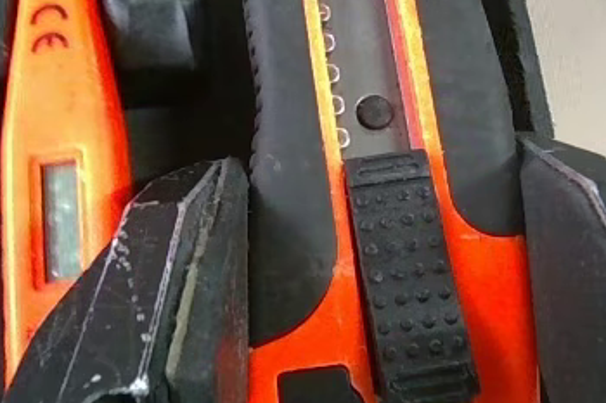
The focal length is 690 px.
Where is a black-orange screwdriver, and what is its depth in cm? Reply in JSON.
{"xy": [64, 139], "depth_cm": 9.4}
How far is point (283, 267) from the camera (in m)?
0.092
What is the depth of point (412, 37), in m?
0.106
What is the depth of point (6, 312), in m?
0.087
